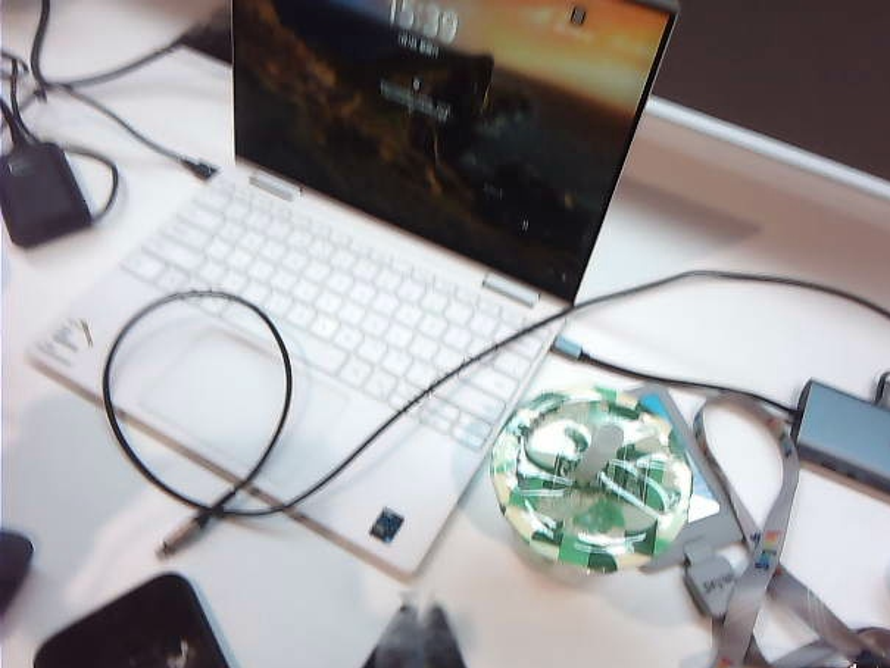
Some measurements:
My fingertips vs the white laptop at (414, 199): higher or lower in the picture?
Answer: lower
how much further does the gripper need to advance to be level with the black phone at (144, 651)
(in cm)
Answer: 14.5
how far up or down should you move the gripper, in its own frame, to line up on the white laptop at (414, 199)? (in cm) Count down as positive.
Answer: 7.7
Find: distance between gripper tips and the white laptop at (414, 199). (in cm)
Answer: 41.4
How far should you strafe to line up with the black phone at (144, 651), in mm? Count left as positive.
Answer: 163
